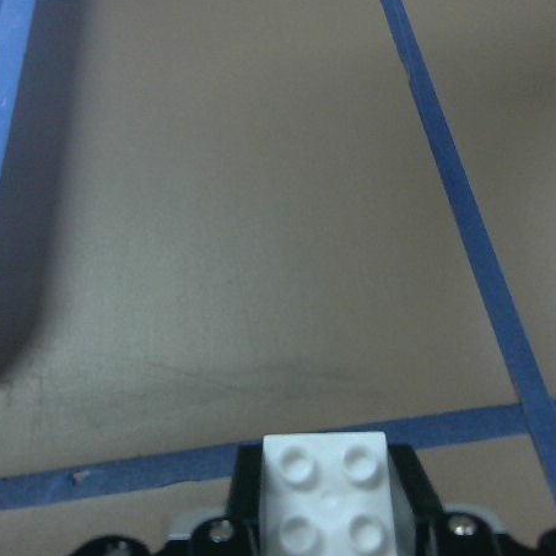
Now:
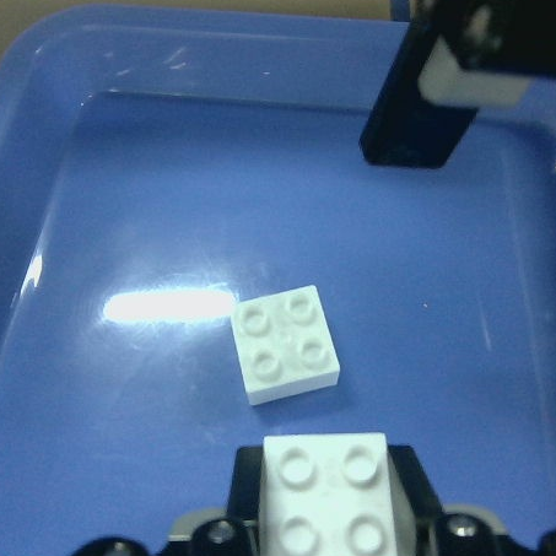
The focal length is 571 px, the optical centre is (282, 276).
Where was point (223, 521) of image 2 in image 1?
on the gripper
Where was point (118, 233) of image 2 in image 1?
out of view
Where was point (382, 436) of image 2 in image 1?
moved
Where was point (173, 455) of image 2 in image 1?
out of view
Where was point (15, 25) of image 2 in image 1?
out of view
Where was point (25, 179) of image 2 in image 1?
out of view
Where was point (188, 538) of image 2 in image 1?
on the gripper
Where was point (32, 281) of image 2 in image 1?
out of view
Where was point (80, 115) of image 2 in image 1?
out of view
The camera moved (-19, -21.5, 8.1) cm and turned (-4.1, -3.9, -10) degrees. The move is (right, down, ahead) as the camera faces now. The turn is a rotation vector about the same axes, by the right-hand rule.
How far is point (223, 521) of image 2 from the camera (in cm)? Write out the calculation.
In image 1: it moves with the camera, so can't triangulate
Estimated depth ≈ 10.9 cm
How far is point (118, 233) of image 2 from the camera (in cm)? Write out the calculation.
In image 1: out of view, so can't triangulate
Estimated depth ≈ 23.5 cm
